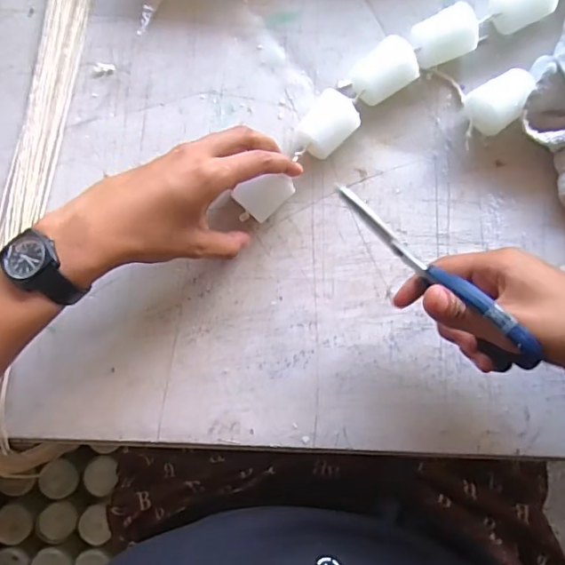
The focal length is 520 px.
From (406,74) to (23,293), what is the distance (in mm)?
324

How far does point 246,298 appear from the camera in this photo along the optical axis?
1.367 feet

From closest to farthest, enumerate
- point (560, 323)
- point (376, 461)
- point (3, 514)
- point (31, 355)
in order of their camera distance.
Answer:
point (560, 323) → point (31, 355) → point (376, 461) → point (3, 514)

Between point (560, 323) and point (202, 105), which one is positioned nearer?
point (560, 323)

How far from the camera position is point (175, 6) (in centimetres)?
44.1

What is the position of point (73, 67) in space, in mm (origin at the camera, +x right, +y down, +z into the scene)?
(-174, -178, 431)

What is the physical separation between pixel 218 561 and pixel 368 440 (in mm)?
139

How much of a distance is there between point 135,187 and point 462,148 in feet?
0.894

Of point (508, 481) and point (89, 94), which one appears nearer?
point (89, 94)

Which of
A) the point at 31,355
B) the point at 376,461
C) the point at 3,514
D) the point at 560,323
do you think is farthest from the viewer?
the point at 3,514

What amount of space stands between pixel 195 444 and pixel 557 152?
0.377 metres

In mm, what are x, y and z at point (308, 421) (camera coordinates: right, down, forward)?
(20, 108, 404)

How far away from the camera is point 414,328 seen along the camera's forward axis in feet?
1.370

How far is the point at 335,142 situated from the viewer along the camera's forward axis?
0.412 meters

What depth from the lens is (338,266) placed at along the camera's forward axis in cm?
42.2

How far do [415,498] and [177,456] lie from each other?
0.729 feet

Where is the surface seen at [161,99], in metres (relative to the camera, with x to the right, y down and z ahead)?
(-0.102, -0.154, 0.435)

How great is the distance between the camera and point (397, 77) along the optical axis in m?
0.414

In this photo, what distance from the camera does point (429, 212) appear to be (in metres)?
0.431

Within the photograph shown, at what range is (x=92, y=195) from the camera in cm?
33.3

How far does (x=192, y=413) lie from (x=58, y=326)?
0.412 ft

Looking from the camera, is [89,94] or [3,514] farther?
[3,514]

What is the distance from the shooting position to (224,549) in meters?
0.364
